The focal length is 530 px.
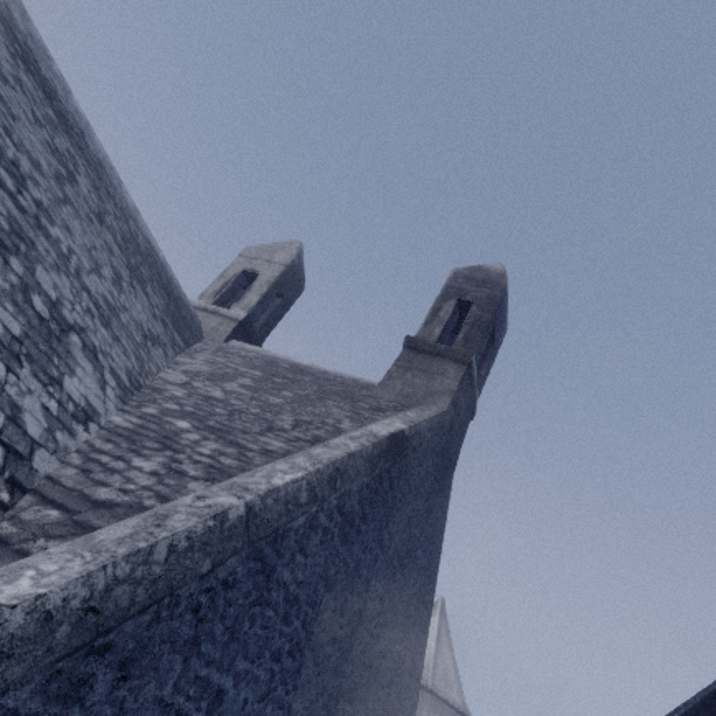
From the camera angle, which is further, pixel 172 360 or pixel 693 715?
pixel 693 715

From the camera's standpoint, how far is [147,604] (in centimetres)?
297

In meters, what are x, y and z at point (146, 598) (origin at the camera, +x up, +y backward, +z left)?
(-1.26, -2.94, 1.13)

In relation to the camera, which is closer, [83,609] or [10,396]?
[83,609]

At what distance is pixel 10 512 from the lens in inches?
137

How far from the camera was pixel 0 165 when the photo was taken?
16.1 ft

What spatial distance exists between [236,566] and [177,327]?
6.84m

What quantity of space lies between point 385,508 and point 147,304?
4.82 metres

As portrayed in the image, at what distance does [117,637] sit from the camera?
2829 mm

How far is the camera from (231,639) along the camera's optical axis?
13.1ft

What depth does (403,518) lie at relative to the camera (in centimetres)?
784

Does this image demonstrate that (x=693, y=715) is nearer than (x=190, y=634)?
No

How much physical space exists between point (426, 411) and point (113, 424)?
455cm

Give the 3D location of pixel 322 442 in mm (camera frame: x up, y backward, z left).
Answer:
(-895, -5822, 381)

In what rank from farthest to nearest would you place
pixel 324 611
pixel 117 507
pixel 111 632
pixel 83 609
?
pixel 324 611, pixel 117 507, pixel 111 632, pixel 83 609

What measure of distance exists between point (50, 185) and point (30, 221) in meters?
1.09

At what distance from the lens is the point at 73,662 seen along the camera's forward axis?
2591 mm

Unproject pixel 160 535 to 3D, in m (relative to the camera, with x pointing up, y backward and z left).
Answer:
(-0.99, -3.10, 1.11)

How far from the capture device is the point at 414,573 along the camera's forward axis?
9.22 meters

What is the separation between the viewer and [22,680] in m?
2.35

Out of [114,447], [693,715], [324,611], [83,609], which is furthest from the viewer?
[693,715]

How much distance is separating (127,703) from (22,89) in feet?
22.2

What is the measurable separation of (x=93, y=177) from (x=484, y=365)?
7925 millimetres
